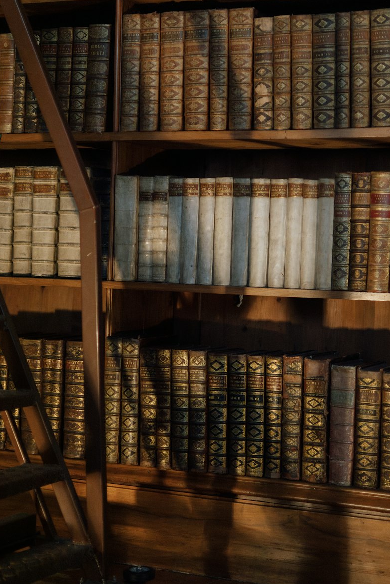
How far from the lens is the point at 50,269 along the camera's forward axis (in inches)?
90.9

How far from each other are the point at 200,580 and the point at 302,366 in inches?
25.2

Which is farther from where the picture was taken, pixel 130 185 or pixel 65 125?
pixel 130 185

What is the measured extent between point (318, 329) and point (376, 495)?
1.75 ft

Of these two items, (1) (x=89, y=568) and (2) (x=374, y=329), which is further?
(2) (x=374, y=329)

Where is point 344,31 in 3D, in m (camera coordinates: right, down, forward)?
(0.37, -0.65, 2.01)

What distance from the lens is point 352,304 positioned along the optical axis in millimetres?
2335

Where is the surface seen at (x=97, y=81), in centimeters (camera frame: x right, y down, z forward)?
(-27, -58, 223)

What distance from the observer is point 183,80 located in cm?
216

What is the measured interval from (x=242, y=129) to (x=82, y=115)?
47 centimetres

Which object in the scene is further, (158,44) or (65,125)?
(158,44)

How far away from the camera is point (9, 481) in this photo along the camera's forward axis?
5.52ft

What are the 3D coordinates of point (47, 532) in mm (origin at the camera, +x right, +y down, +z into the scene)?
(-349, 571, 1934)

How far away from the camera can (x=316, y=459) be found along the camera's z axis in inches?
82.1

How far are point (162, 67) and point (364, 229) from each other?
0.69 m

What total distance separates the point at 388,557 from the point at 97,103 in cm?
142

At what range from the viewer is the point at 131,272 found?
2215 millimetres

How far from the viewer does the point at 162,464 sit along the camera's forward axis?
221 cm

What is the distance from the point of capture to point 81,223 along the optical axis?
1.83m

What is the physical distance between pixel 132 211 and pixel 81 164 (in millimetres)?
404

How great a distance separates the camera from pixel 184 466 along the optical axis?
2.19 metres
